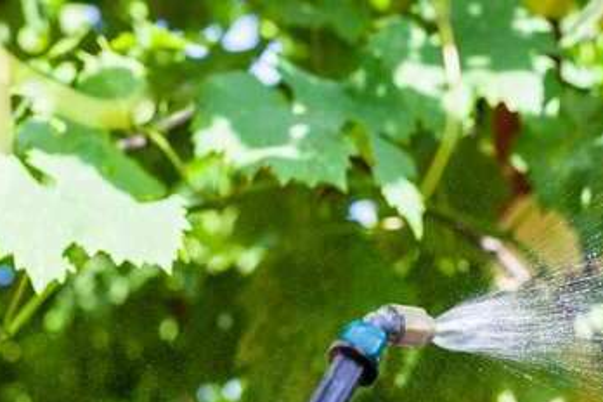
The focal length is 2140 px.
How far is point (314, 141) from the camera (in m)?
1.254
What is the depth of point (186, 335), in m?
1.467
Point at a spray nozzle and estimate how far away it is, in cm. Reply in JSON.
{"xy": [404, 324], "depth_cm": 113.0}
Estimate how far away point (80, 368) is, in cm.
146.7
